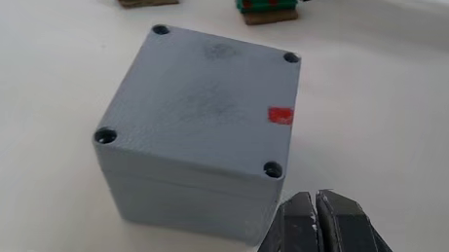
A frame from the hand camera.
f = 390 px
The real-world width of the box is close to 70mm.
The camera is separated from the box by 147mm.
